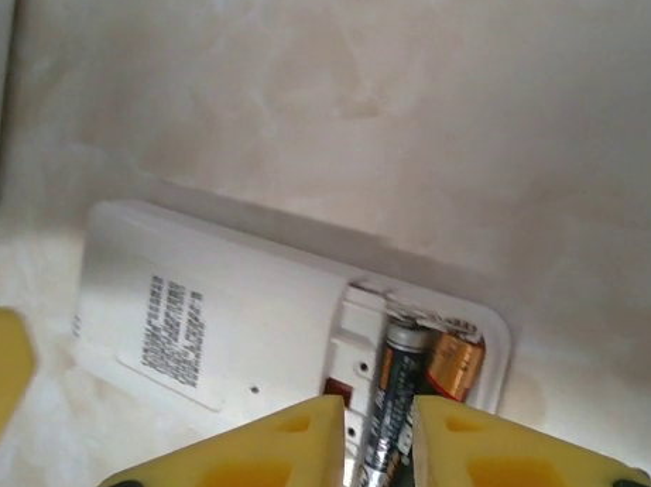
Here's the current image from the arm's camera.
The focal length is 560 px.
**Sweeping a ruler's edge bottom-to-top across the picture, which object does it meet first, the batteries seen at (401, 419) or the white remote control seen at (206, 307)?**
The batteries

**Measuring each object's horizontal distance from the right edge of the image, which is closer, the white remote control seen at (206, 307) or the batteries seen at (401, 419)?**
The batteries

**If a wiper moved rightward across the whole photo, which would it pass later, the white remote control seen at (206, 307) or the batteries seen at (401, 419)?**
The batteries

